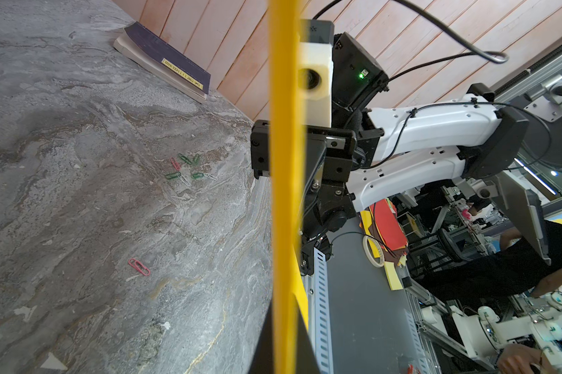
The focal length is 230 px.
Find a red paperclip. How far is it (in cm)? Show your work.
Location: (133, 262)
Opposite edges: (129, 259), (149, 274)
Apparent size = sqrt((149 - 129)^2 + (274 - 259)^2) = 25 px
True size ≈ 2.8 cm
Depth = focal length * true size / apparent size = 230 * 2.8 / 25 = 25.8 cm
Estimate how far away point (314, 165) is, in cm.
19.7
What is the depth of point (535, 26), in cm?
52.7
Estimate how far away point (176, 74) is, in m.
0.483
